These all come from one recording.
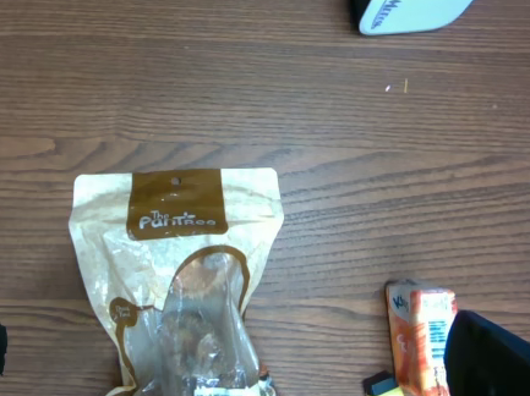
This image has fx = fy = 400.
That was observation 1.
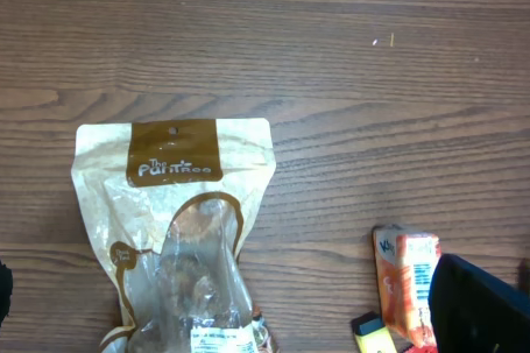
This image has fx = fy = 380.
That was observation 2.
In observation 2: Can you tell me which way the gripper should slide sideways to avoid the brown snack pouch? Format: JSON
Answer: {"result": "right"}
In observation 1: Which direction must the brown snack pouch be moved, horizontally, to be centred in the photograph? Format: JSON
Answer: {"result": "right"}
